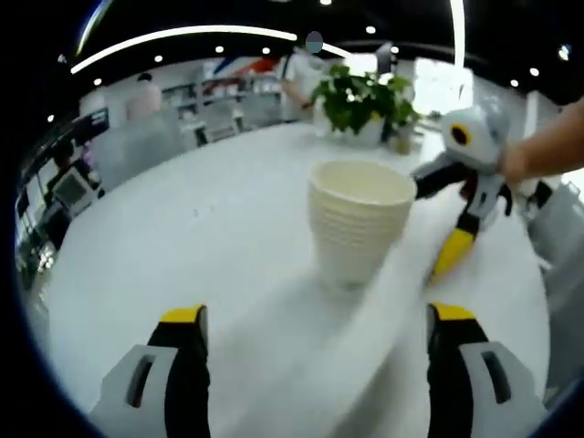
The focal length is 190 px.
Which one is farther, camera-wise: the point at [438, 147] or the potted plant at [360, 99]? point at [438, 147]
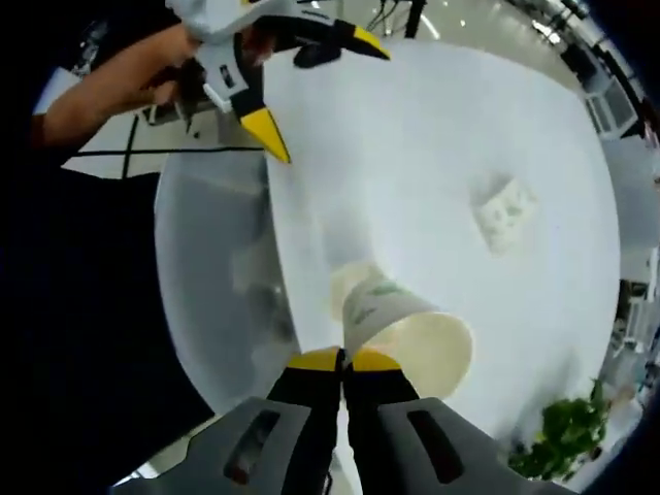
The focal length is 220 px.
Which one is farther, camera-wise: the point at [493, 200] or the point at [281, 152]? point at [493, 200]
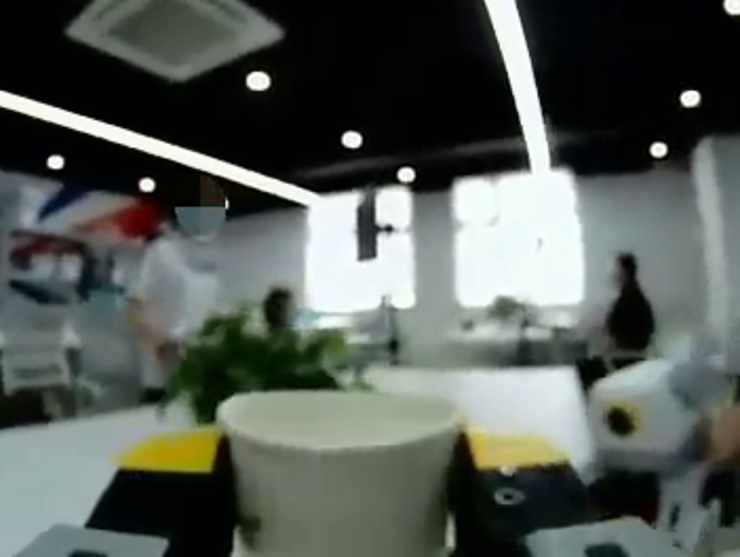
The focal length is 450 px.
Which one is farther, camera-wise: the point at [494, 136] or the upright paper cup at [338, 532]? point at [494, 136]
